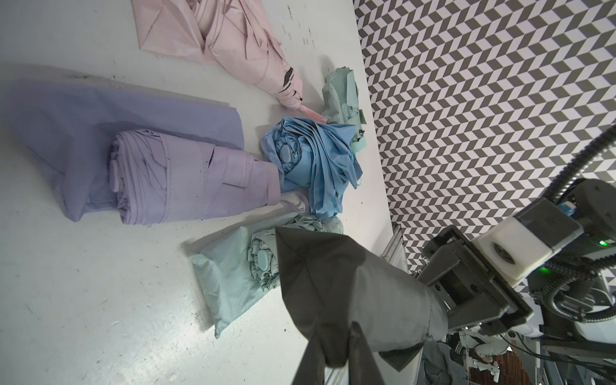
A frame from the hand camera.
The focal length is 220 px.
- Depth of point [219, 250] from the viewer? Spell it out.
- twenty-three centimetres
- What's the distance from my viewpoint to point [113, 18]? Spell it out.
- eighteen centimetres
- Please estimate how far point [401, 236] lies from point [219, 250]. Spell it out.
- seventy-two centimetres
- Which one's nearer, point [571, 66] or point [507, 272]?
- point [507, 272]
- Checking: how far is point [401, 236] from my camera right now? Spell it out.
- eighty-two centimetres
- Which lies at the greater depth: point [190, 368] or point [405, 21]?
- point [405, 21]
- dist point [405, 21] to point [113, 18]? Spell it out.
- sixty-seven centimetres
